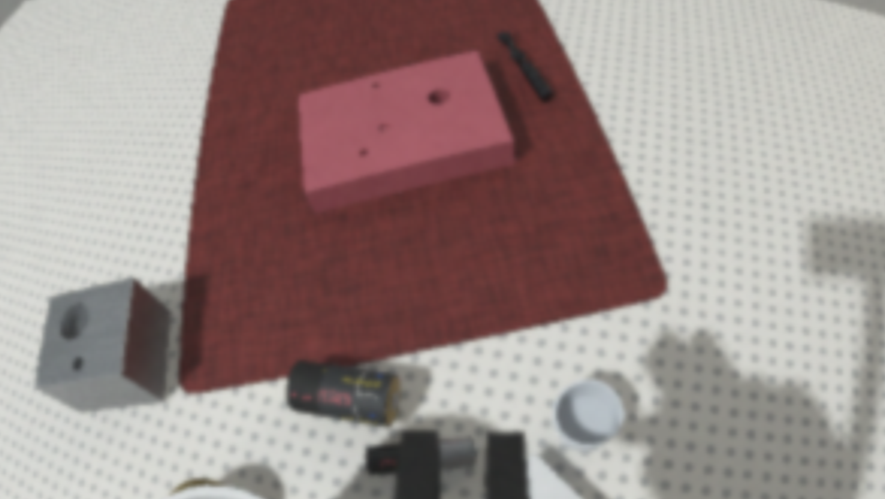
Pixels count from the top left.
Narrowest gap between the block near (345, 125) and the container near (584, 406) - 14 centimetres
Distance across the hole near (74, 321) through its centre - 2 centimetres
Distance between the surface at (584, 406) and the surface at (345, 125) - 22 centimetres
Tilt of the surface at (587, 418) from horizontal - 1°
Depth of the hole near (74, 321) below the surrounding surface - 1 centimetre
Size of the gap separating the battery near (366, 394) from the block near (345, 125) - 10 centimetres
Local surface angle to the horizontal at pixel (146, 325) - 90°
